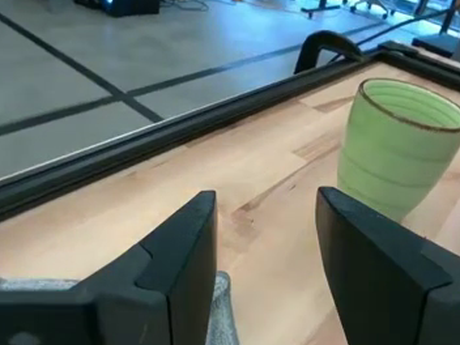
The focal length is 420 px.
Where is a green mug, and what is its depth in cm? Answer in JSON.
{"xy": [409, 124], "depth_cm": 30.1}
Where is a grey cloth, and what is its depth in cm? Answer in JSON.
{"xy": [220, 343], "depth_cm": 23.6}
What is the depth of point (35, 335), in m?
0.036
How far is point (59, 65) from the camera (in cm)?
249.7
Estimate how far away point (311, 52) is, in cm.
72.6
